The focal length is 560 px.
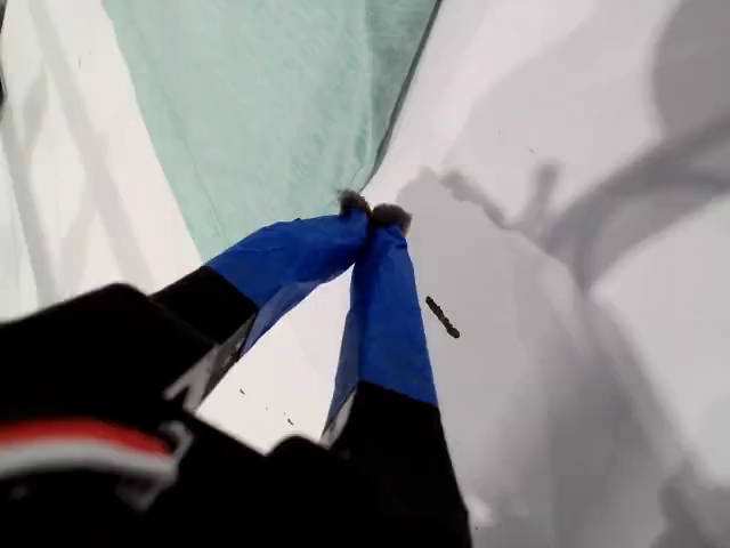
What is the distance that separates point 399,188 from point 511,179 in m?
0.042

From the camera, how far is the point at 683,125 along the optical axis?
0.125m

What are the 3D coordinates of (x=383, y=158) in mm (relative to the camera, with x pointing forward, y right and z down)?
(190, 8, -40)

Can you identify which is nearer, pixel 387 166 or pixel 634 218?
pixel 634 218

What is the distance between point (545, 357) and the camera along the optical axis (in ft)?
0.511

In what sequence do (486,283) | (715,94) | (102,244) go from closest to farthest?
(715,94)
(486,283)
(102,244)

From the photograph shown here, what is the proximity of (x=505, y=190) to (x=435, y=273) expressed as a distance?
0.036 metres

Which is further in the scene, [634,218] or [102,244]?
[102,244]

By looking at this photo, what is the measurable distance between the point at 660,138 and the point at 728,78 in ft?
0.056

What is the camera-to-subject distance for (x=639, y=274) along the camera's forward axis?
0.136m

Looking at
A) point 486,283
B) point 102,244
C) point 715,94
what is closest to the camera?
point 715,94

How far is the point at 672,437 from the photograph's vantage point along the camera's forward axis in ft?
0.443

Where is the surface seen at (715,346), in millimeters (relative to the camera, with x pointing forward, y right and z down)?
(126, 79, 16)

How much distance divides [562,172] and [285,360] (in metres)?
0.148

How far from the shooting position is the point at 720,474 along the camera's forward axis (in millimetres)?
128

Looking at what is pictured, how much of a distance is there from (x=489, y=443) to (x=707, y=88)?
0.365 ft

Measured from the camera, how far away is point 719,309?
12.5 centimetres

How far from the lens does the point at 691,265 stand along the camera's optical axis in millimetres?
127

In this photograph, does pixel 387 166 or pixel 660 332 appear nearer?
pixel 660 332

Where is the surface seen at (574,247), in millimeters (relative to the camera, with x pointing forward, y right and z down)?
(146, 55, -7)

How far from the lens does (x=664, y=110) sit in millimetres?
127

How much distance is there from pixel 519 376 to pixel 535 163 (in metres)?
0.060

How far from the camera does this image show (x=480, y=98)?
0.528ft
